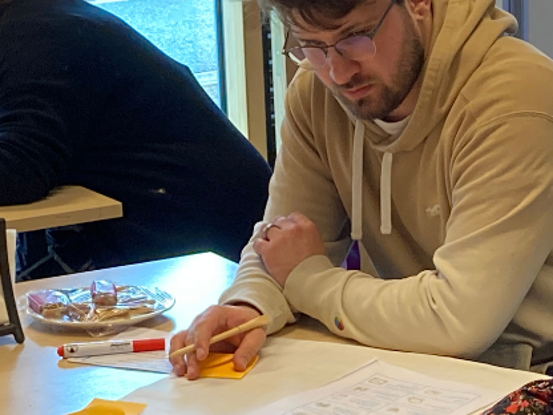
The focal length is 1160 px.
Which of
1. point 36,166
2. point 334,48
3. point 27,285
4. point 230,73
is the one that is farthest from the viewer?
point 230,73

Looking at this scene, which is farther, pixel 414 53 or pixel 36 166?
pixel 36 166

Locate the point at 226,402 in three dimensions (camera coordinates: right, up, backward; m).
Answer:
(-0.06, -0.22, -1.32)

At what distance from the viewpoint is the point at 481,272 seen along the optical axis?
1.42 meters

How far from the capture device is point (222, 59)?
4041mm

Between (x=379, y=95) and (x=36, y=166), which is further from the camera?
(x=36, y=166)

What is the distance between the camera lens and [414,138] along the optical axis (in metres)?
1.58

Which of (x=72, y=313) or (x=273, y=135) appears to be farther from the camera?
(x=273, y=135)

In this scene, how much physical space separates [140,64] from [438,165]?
986mm

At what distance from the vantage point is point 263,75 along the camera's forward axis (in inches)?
155

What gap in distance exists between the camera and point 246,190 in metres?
2.44

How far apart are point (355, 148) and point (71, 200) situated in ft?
2.52

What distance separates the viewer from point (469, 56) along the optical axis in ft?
5.04

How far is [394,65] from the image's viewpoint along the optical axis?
1546 millimetres

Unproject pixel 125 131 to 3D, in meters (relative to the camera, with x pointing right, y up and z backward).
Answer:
(-0.31, 0.16, -2.40)

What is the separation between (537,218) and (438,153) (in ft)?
0.62

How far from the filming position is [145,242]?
2.40 meters

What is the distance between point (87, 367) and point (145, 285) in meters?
0.33

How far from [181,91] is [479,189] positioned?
3.63 ft

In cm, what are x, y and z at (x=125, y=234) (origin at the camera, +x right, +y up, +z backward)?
(-31, -6, -239)

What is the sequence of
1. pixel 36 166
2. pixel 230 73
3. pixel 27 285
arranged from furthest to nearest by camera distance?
pixel 230 73
pixel 36 166
pixel 27 285

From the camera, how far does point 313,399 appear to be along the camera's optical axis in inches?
51.2

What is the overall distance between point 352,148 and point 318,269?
20 centimetres
